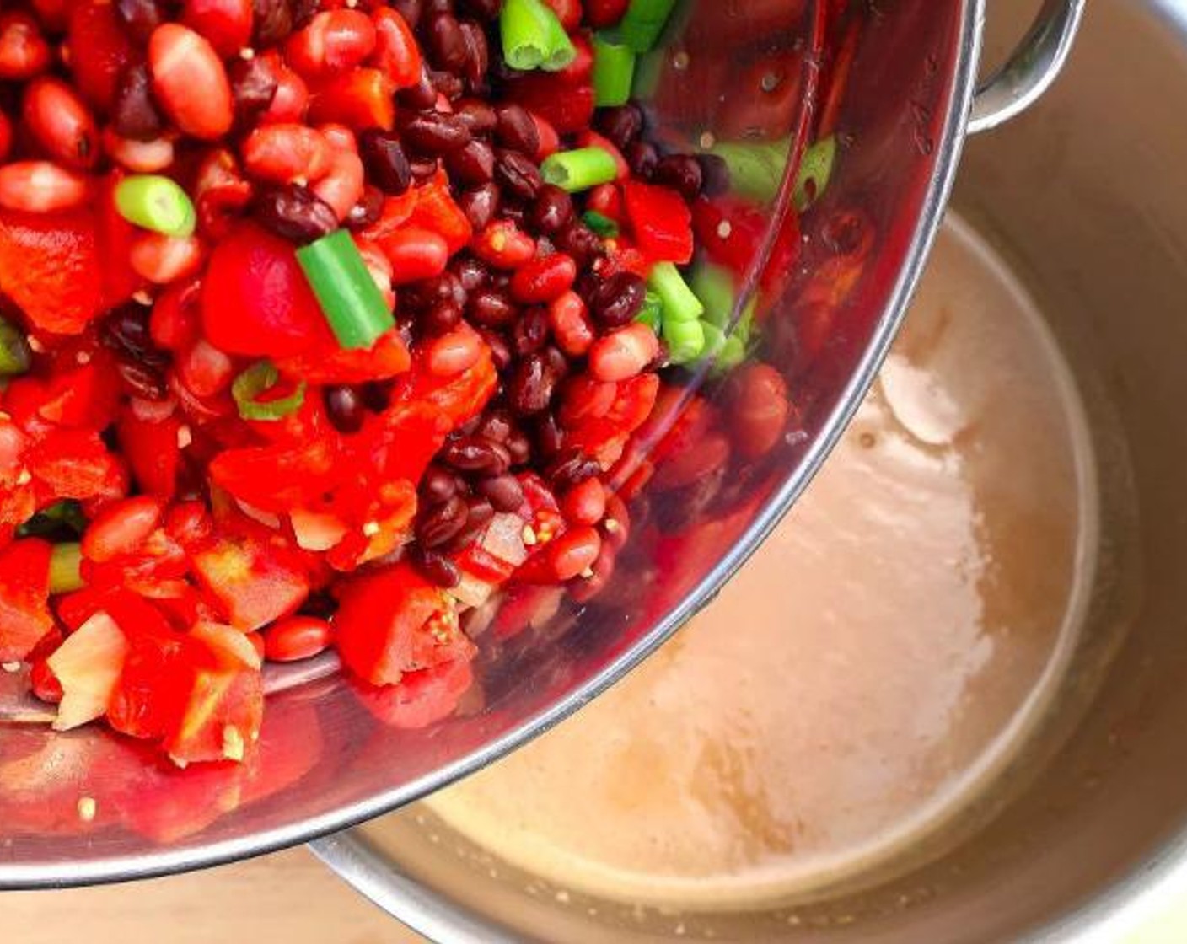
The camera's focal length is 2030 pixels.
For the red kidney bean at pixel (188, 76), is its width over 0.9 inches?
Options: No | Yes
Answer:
No
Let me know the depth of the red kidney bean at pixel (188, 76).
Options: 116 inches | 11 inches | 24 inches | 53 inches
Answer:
11 inches
